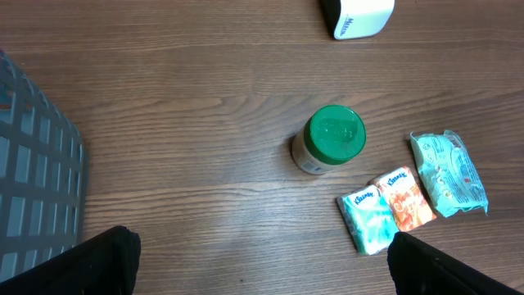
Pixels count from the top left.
- What would you say the width of the teal packet at (448, 172) is?
- 7.5 centimeters
- Would a ruler show the green cap as wider than 4 centimeters? Return a boolean.
- true
- Measure the teal packet at (448, 172) for me, longest side.
- 11.1 centimeters
- hey which is further back, the green cap or the teal packet at (448, 172)
- the teal packet
